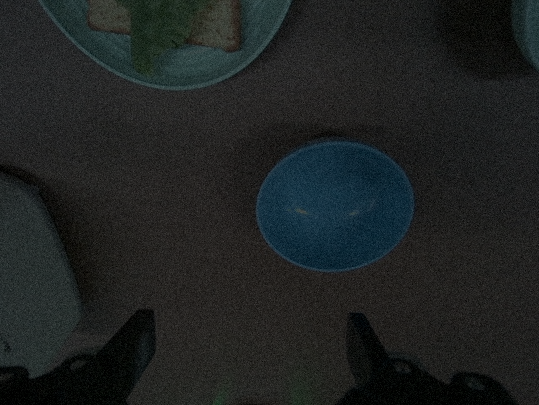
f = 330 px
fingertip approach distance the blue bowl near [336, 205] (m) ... 0.173
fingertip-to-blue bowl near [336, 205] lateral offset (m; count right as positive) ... +0.075
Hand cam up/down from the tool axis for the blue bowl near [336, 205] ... up
